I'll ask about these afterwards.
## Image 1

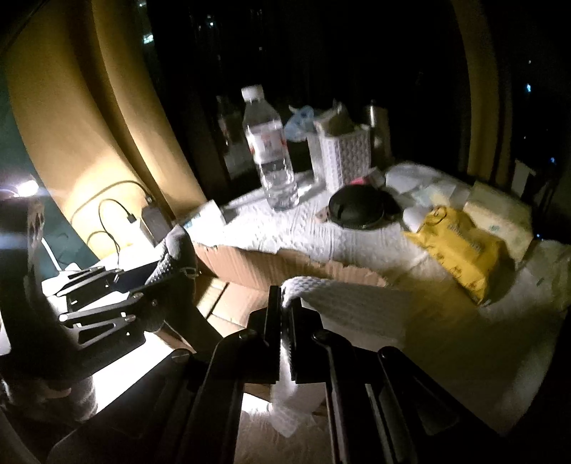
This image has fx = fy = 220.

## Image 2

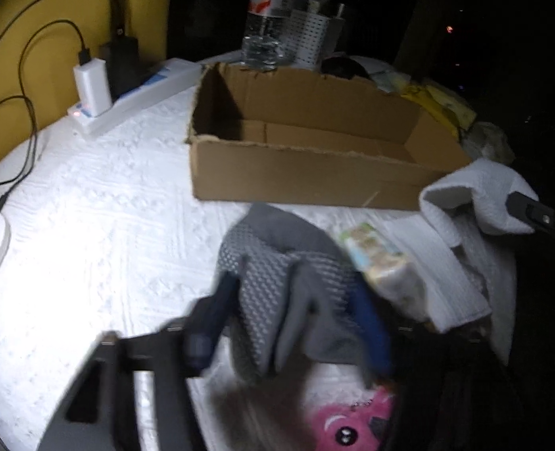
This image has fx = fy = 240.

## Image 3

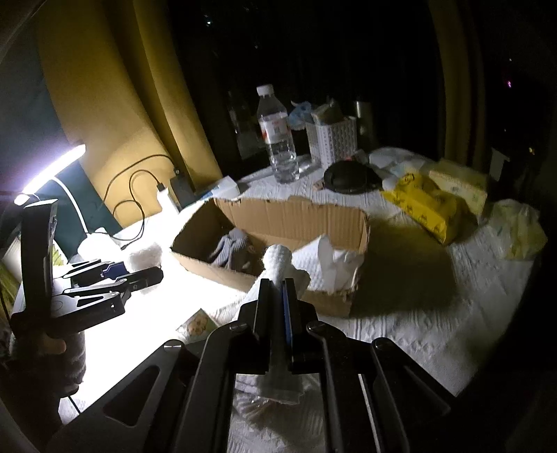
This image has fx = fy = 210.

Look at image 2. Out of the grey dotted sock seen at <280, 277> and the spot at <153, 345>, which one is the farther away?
The grey dotted sock seen at <280, 277>
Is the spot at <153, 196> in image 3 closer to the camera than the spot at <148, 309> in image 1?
No
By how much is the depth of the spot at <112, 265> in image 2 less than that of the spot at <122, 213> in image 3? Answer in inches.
12.0 inches
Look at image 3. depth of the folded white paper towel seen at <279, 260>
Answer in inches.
5.1 inches
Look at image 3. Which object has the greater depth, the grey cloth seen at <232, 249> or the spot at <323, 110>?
The spot at <323, 110>
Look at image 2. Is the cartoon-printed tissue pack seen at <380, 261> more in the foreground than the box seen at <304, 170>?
Yes
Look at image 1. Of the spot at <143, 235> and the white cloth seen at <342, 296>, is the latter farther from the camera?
No
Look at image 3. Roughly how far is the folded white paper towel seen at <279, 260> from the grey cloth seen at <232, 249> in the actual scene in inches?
6.9 inches
